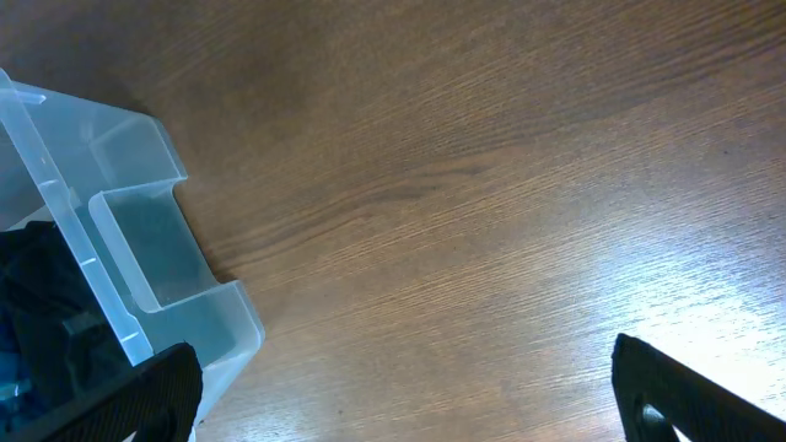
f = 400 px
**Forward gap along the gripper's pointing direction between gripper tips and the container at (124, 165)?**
Approx. 27.9 centimetres

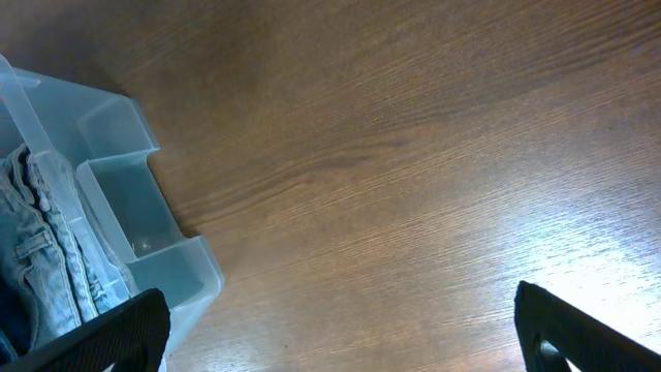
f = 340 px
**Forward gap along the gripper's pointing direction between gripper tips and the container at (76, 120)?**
Approx. 28.3 centimetres

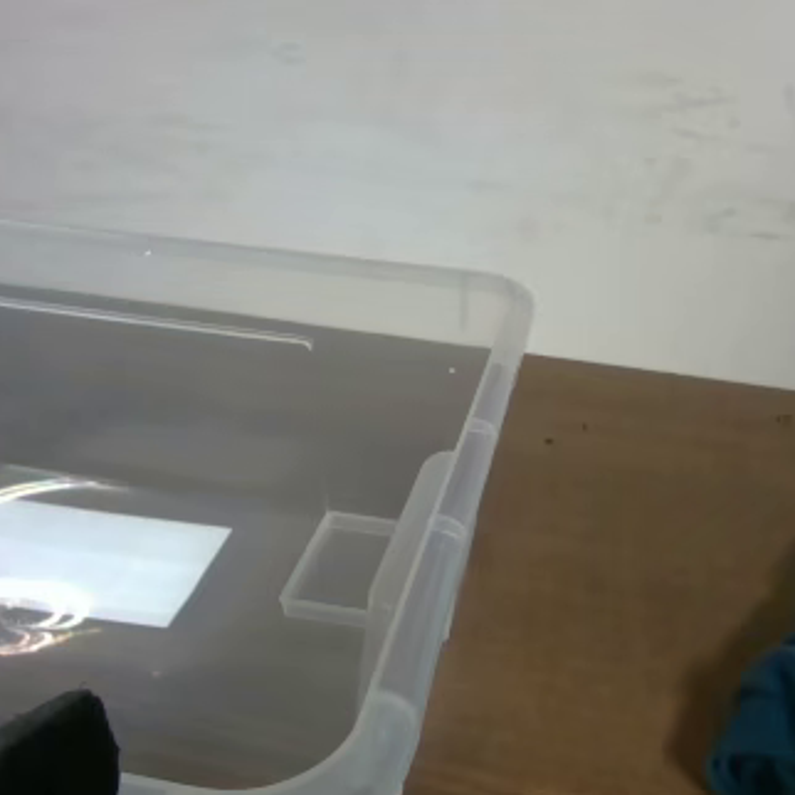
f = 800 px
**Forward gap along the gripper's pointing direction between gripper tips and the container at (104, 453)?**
Approx. 30.7 centimetres

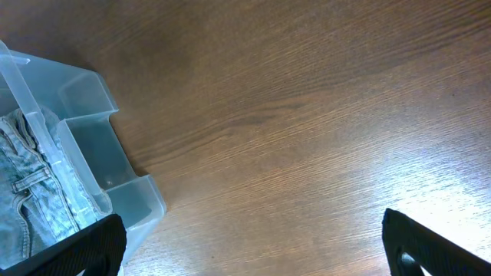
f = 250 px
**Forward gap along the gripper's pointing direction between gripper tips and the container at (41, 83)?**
Approx. 22.8 centimetres

